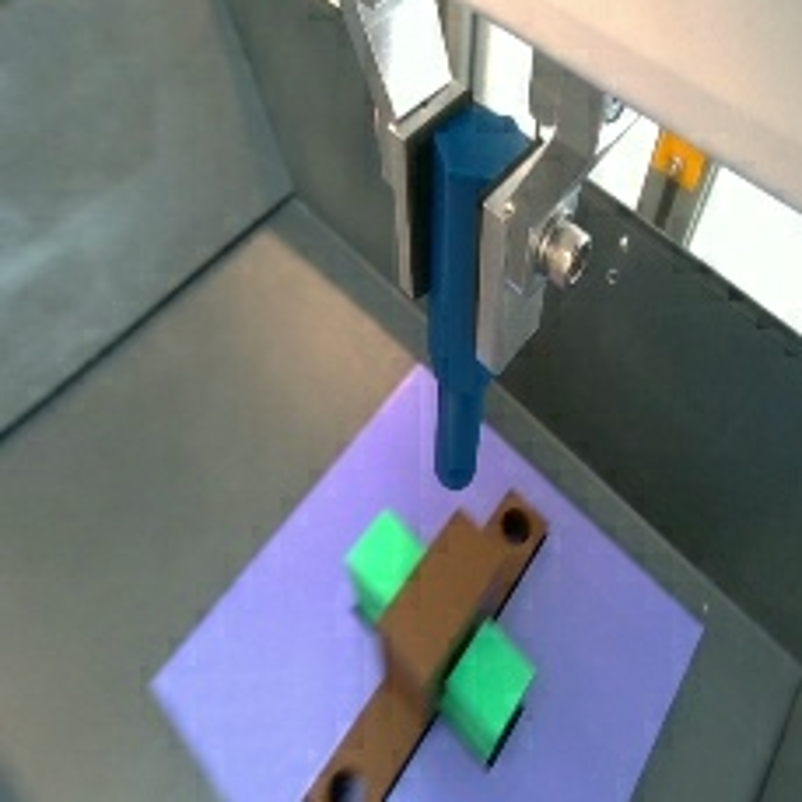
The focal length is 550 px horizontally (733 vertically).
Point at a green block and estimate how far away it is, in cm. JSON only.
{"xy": [485, 695], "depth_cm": 25.7}
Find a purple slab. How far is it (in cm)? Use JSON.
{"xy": [271, 681], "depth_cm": 30.9}
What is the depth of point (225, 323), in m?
0.484
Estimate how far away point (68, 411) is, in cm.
44.2
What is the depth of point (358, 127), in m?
0.449
